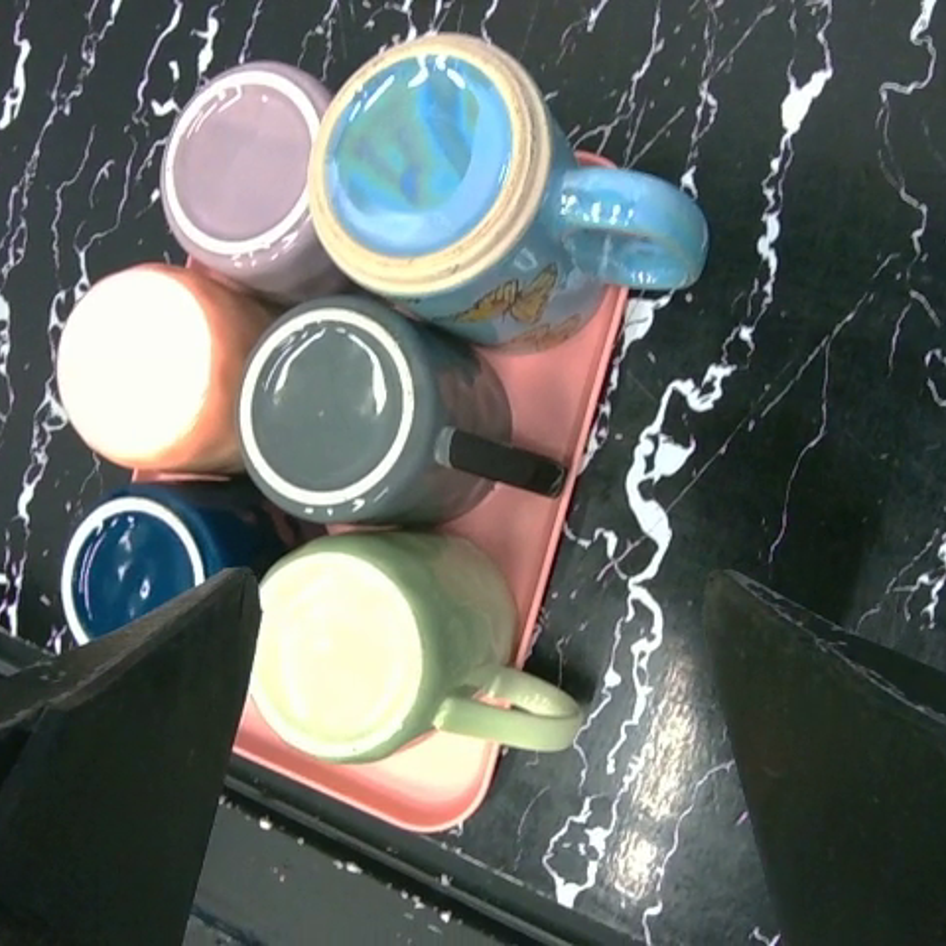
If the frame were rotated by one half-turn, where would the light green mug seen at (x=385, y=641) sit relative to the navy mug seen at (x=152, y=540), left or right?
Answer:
left
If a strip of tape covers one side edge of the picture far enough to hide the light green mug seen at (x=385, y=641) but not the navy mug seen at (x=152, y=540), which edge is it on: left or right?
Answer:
right
